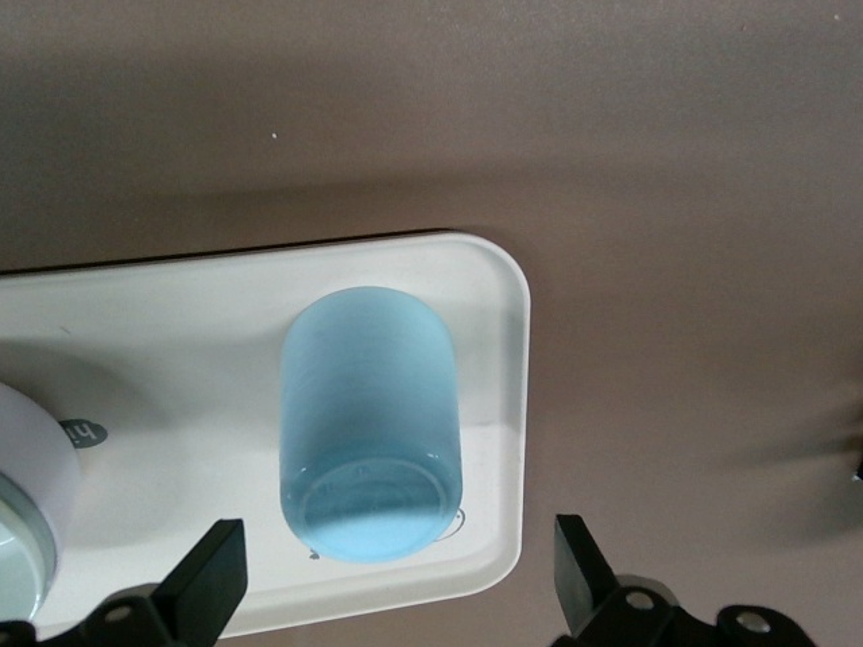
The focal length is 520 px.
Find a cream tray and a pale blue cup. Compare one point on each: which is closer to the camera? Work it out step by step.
Cream tray: pixel (499, 405), depth ≈ 25.5 cm
Pale blue cup: pixel (371, 452), depth ≈ 14.3 cm
Compare the depths: 14.3 < 25.5
Closer to the camera: pale blue cup
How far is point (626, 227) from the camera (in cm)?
22.2
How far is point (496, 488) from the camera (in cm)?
28.1
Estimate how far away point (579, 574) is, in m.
0.121
